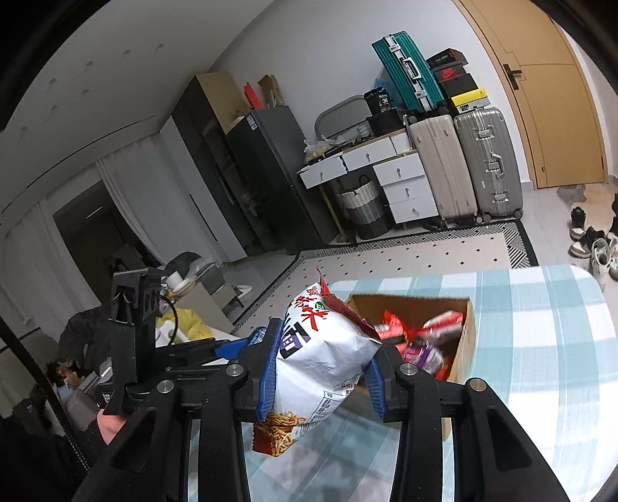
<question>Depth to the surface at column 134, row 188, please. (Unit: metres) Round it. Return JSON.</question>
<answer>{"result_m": 2.5}</answer>
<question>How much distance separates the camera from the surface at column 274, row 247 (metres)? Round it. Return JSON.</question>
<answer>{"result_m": 3.0}</answer>
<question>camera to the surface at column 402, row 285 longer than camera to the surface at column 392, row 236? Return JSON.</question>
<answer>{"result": false}</answer>
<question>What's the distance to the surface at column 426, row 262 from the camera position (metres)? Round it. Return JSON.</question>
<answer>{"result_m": 1.5}</answer>
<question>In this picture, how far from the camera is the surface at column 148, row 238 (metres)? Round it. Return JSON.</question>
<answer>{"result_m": 2.7}</answer>
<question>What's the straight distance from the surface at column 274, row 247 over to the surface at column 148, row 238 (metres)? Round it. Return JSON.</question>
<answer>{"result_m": 1.8}</answer>
